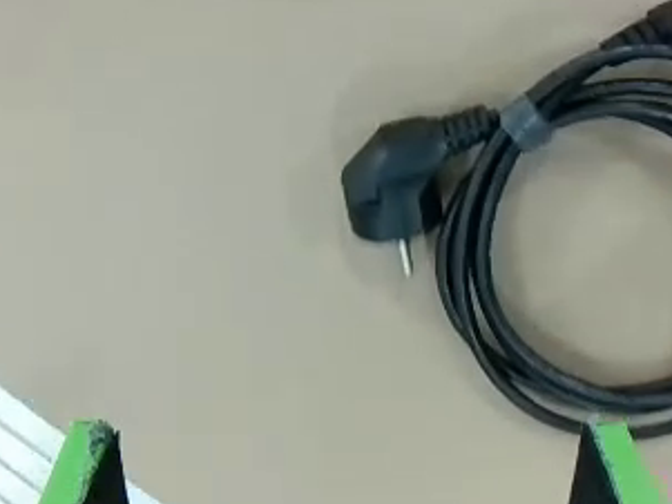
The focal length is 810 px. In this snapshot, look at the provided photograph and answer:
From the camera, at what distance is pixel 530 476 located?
34.2 centimetres

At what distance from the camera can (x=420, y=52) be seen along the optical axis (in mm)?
311

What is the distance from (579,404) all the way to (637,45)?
148 mm

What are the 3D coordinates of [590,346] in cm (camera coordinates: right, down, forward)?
(10.8, 4.0, 32.6)

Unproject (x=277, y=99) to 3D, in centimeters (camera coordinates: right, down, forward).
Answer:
(-2.4, -6.2, 32.3)

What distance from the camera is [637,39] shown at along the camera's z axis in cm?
27.7

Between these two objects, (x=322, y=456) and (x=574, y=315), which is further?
(x=322, y=456)

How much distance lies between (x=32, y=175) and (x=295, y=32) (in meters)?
0.136

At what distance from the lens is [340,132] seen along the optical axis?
0.322m

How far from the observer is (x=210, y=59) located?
1.060ft

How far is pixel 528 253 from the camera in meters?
0.322

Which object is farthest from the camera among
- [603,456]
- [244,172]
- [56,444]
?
[56,444]

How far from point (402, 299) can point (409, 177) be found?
63 mm

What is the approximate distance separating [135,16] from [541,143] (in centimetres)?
17.6

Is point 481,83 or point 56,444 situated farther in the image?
point 56,444

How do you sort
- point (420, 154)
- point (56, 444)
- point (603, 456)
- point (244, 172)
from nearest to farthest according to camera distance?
point (603, 456) → point (420, 154) → point (244, 172) → point (56, 444)

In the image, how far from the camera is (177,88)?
328 millimetres

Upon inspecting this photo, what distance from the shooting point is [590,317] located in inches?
12.74

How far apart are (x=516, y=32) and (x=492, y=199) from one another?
0.069m

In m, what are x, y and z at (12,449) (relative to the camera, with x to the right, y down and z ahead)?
(-0.243, 0.149, 0.557)

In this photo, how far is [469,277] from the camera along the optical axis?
31.0 cm

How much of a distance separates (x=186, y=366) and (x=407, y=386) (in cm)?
9.9
